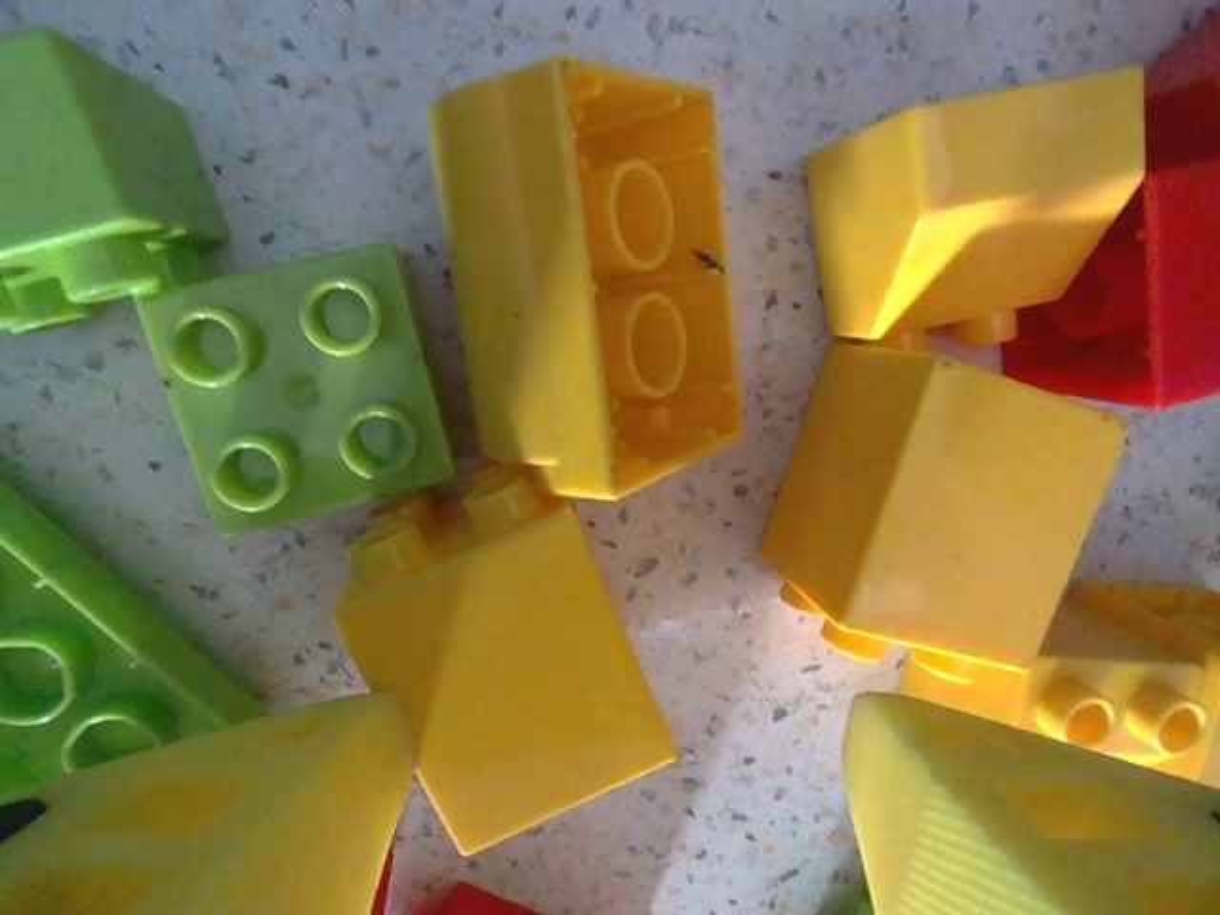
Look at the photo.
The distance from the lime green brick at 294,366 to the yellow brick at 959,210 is 84 mm.
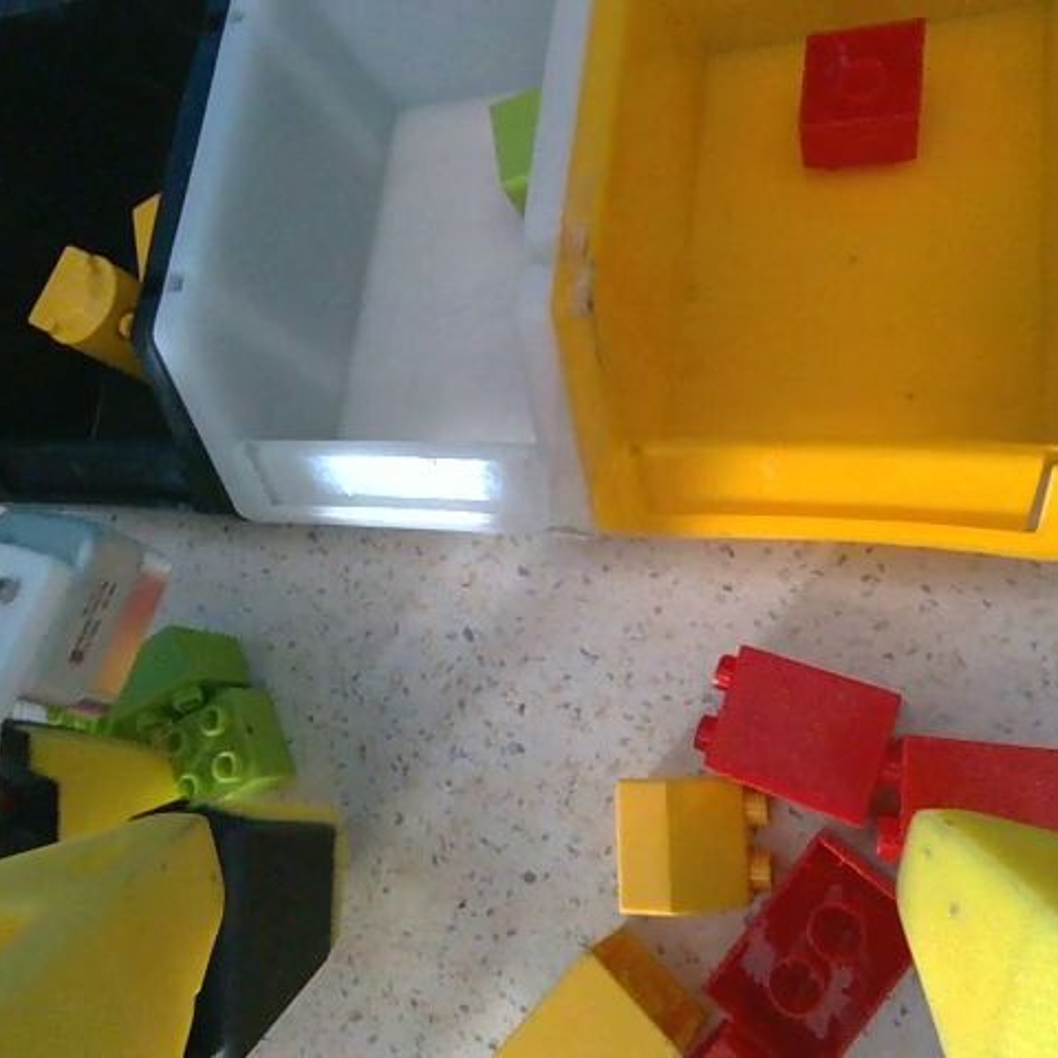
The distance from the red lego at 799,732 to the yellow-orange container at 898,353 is 112 mm.
